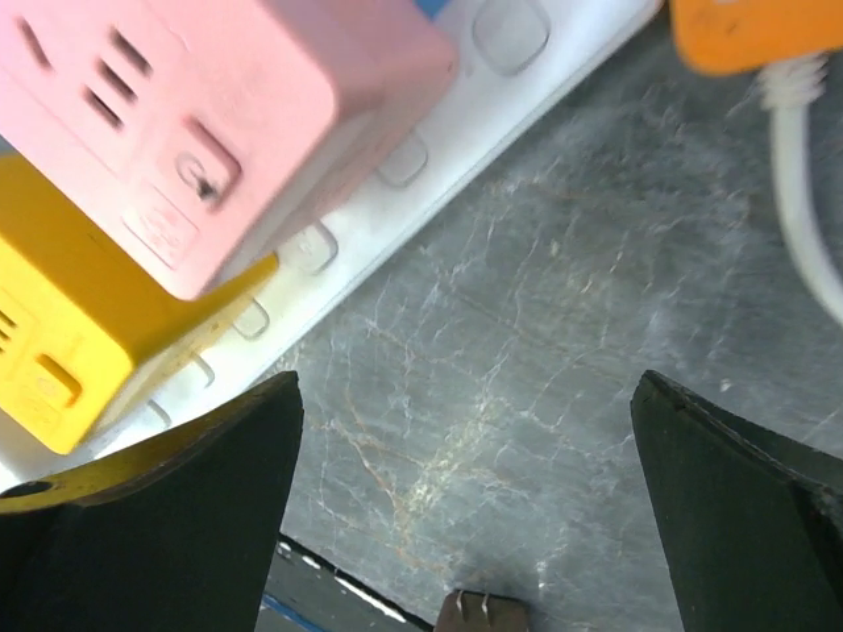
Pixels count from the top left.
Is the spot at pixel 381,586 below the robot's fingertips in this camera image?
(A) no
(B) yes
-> (B)
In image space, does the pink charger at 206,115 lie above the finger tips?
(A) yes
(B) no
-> (A)
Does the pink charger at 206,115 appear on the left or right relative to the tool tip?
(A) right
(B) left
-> (B)
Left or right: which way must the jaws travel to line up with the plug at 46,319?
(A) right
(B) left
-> (B)
